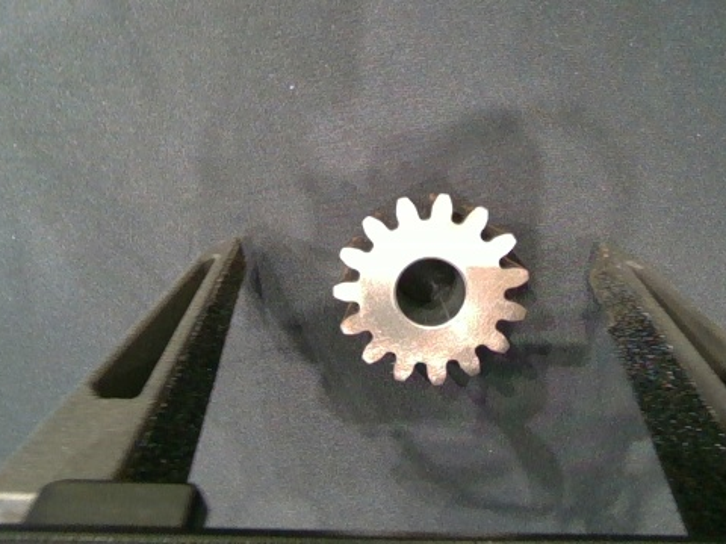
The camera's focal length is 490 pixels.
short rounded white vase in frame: no
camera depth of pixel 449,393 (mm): 138
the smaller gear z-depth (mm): 132
